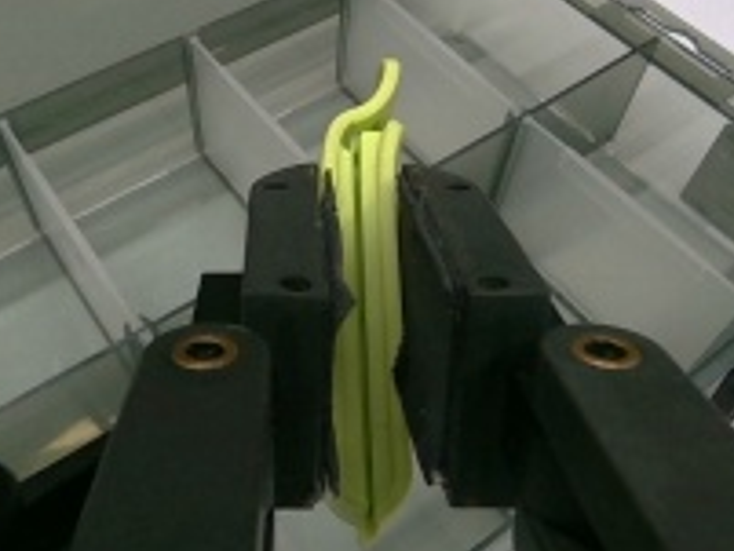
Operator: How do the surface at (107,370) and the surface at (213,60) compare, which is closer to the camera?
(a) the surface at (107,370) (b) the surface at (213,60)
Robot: a
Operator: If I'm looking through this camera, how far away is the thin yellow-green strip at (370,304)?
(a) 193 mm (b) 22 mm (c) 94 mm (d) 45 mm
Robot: c
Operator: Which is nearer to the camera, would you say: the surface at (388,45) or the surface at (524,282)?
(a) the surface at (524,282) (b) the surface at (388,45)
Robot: a
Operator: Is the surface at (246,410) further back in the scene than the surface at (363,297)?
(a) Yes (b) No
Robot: b
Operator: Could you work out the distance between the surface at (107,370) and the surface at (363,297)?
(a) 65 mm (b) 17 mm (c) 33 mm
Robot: a
